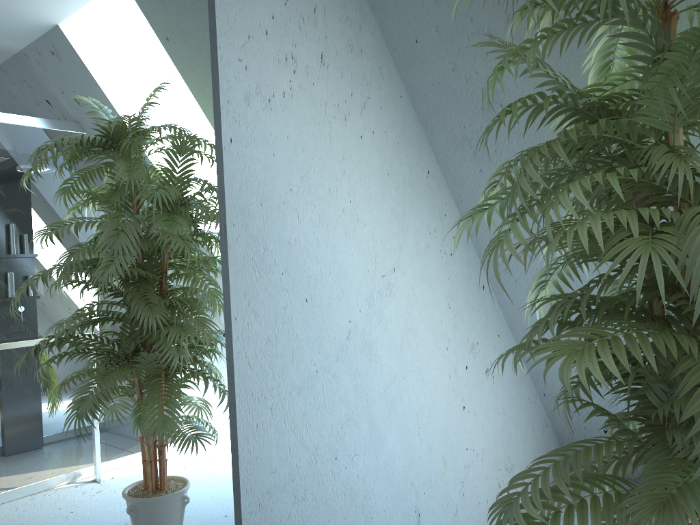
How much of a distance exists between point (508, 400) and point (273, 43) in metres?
1.91

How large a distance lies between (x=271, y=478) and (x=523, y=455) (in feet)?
5.33

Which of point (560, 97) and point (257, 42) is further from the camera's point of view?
point (257, 42)

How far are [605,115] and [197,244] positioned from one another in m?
1.04

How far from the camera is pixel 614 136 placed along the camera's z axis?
124 cm

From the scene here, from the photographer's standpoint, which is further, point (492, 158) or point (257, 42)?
point (492, 158)

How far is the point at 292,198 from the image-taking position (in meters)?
1.84

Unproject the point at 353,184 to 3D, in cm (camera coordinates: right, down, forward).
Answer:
(1, -27, 205)

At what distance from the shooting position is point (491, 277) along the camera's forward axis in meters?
2.71

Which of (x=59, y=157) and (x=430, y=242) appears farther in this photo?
(x=430, y=242)

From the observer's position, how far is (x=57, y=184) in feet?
4.36

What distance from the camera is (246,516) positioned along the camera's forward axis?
166 centimetres

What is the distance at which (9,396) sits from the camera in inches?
48.8

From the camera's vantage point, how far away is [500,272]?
8.72 ft

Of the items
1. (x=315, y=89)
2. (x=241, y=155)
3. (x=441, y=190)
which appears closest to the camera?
(x=241, y=155)

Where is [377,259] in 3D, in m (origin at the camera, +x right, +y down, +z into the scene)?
(0.10, -0.01, 2.14)

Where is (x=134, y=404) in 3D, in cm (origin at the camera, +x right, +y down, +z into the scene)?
(-51, 34, 144)

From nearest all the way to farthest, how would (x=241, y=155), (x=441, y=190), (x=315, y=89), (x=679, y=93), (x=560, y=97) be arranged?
(x=679, y=93), (x=560, y=97), (x=241, y=155), (x=315, y=89), (x=441, y=190)

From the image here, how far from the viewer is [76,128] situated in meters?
1.37

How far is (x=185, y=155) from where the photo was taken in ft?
5.18

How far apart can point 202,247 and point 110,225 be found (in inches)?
10.1

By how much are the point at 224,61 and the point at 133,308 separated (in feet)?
2.36

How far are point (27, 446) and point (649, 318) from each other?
1320 mm
